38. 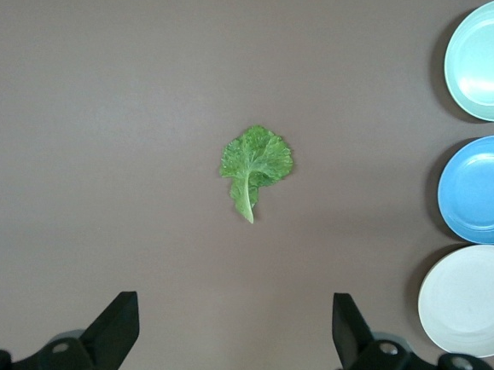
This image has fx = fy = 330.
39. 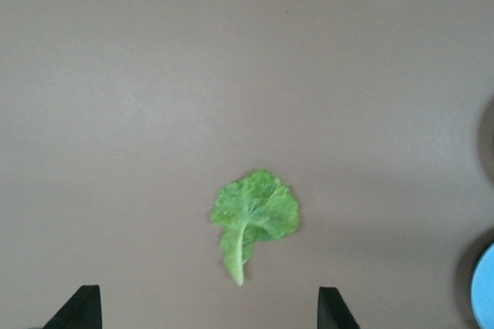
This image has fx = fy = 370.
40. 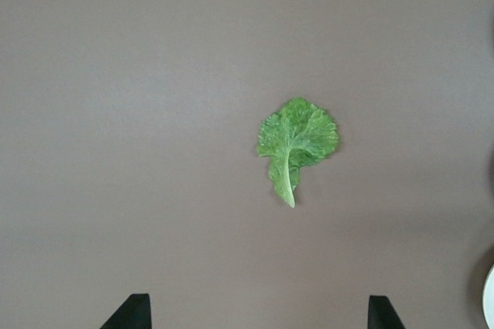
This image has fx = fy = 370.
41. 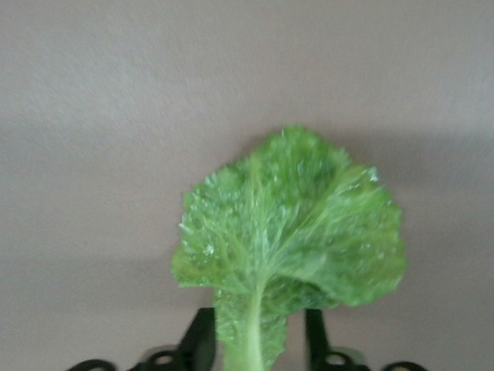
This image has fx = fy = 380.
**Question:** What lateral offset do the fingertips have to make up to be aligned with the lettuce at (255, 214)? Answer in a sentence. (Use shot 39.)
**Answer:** The arm's lateral step to align the jaws with the lettuce at (255, 214) is 0.044 metres right.

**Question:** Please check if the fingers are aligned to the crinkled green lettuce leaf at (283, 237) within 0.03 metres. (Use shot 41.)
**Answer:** nope

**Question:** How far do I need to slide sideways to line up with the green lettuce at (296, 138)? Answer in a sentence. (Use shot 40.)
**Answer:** Lining my fingers up with the green lettuce at (296, 138) takes a sideways move of 0.033 metres right.

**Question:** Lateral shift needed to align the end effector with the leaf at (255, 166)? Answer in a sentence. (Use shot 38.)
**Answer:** Centering the tool tip on the leaf at (255, 166) calls for a sideways translation of 0.008 metres right.

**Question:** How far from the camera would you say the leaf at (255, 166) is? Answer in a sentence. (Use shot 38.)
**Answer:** The camera is separated from the leaf at (255, 166) by 0.592 metres.

